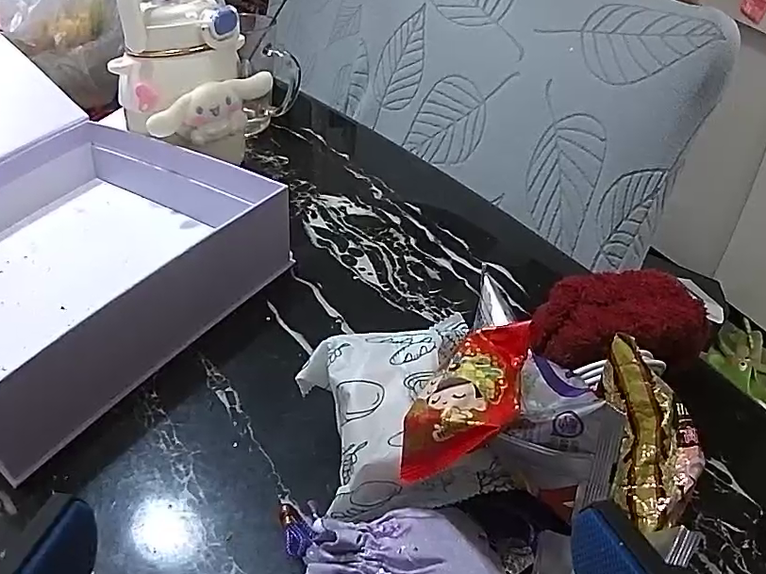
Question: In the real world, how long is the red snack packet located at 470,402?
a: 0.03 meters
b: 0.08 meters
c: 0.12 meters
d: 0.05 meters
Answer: b

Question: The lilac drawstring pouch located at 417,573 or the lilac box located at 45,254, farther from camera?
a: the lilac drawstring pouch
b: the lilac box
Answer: b

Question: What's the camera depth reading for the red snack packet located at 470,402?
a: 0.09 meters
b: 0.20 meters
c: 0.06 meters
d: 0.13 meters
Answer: b

